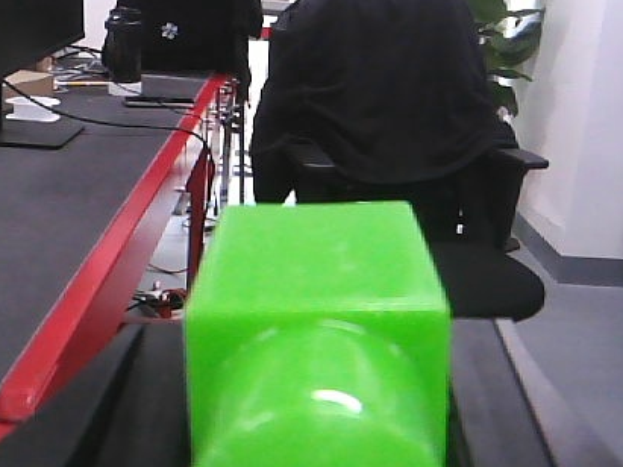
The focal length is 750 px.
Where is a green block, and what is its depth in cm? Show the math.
Pixel: (317, 282)
Endpoints: (187, 378), (450, 378)
Size in the image = 450 - 187 = 263 px
Real size ≈ 3.0 cm
Distance = focal length * real size / size in the image = 750 * 3.0 / 263 = 8.6 cm
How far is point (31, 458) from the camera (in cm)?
7.9
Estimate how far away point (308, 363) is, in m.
0.079
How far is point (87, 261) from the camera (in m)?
0.883
